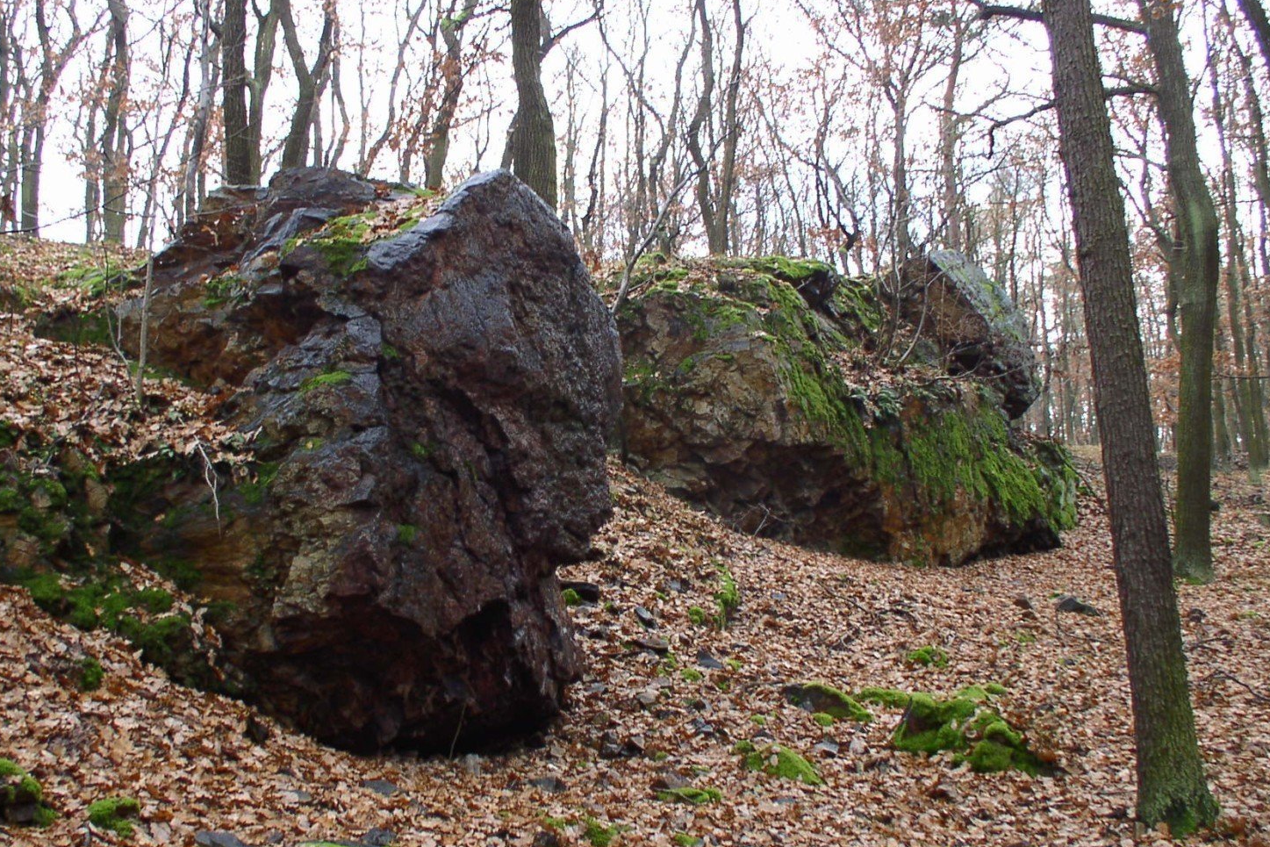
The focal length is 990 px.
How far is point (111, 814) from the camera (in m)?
4.816
